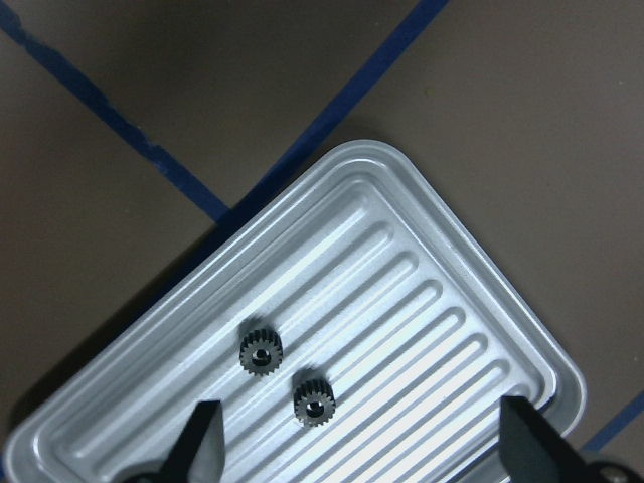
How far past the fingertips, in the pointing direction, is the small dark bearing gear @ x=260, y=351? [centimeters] 7.6 centimeters
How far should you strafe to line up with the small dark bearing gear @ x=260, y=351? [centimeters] 4.5 centimeters to the left
